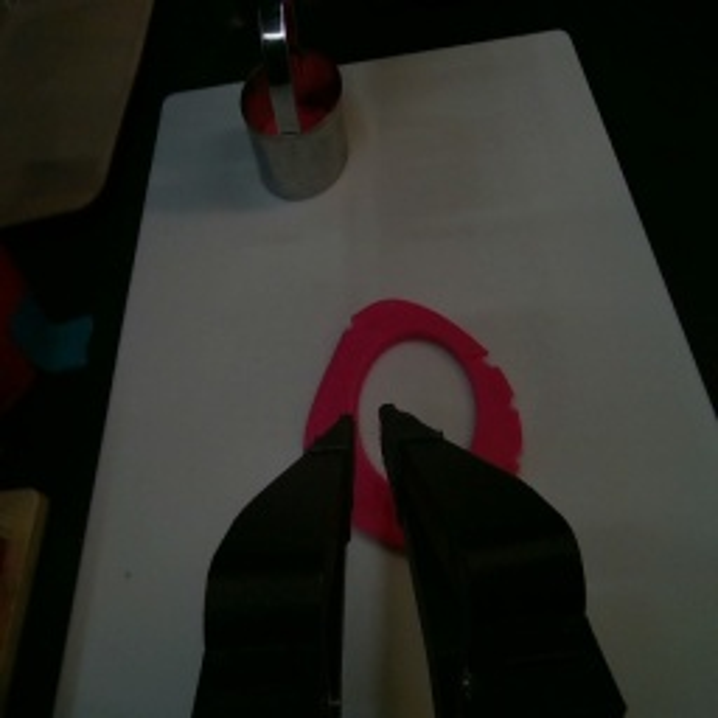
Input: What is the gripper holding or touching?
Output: The gripper's jaws are over the flat pink ring, but it doesn't appear to be gripping anything.
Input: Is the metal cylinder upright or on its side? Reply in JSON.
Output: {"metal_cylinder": "upright"}
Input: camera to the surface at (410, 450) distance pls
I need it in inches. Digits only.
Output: 4.3
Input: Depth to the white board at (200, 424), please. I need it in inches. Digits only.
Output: 8.5
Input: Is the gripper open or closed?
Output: Slightly open
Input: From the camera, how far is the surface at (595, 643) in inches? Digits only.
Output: 2.7
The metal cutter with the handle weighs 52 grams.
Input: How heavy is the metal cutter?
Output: The metal cutter weighs 52 grams.
